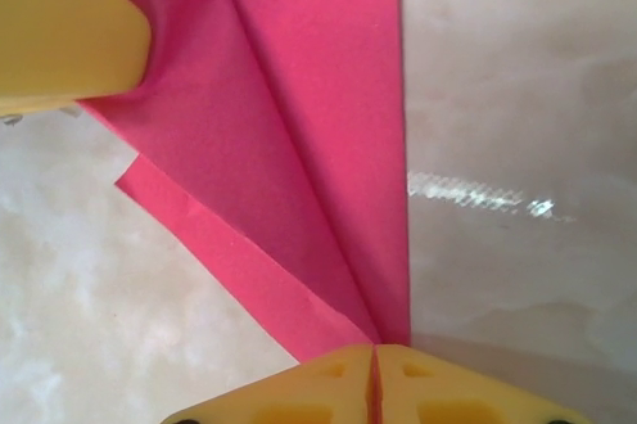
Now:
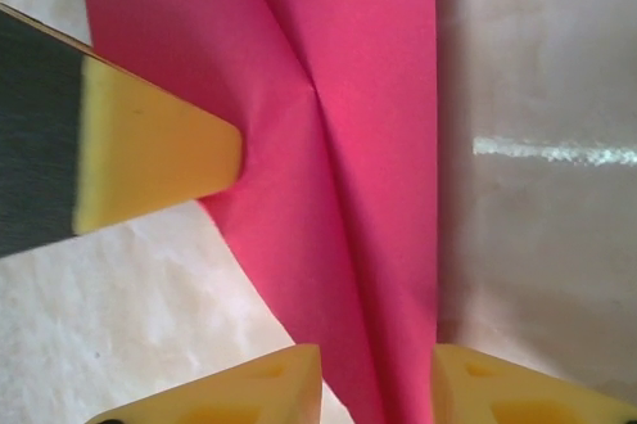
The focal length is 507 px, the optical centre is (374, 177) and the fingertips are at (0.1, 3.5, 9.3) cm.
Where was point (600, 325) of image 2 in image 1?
[488, 253]
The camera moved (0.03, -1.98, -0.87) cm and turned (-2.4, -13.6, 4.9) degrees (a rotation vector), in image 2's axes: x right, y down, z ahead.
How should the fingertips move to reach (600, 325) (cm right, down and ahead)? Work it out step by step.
Same point in image 1: (488, 253)
Lens distortion: small
Without the rotation = (488, 253) rotated by (2.4, 13.6, -4.9) degrees = (629, 221)
Shift in y = 221 - 325 = -104 px
Pixels from centre = 221 - 177 = 44 px
Depth = (focal length * move down - pixels from centre * move ahead) / shift = (507 * (-1.98) - 44 * (-0.87)) / (-104) = (-1003.86 - (-38.28)) / (-104) = -965.58 / (-104) = 9.3 cm
Right of the camera = (x - centre x) * depth / focal length = (600 - 374) * 9.3 / 507 = 4.1 cm
Down from the camera = (y - centre y) * depth / focal length = (325 - 177) * 9.3 / 507 = 2.7 cm
From the fingertips = (right, down, depth) - fingertips = (4.1, 2.7, 9.3) - (0.1, 3.5, 9.3) = (4.0, -0.8, 0.0) cm
Between the fingers? maybe
